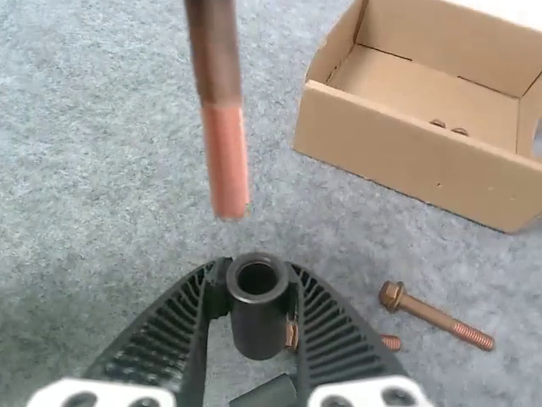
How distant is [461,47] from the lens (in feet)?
1.25

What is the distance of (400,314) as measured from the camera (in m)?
0.25

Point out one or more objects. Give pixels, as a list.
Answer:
- dark sleeve (257, 298)

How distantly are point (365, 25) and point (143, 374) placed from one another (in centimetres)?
40.9

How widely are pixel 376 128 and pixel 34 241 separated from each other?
24.0 cm

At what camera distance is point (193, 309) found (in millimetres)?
99

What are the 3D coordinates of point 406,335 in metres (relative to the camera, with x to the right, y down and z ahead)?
(0.081, 0.083, 0.243)

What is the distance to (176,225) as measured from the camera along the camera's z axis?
0.27 meters

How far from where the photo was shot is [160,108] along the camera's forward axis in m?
0.33

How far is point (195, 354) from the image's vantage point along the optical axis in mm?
88

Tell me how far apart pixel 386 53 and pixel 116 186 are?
30.9 cm

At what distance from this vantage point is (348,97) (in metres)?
0.26

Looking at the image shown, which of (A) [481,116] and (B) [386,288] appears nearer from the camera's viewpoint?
(B) [386,288]

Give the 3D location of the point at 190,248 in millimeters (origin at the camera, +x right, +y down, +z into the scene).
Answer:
(-60, 30, 258)

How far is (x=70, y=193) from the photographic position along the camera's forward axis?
0.887ft

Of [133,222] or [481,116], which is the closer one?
[133,222]

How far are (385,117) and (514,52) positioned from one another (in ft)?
0.67

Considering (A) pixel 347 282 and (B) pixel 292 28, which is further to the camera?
(B) pixel 292 28
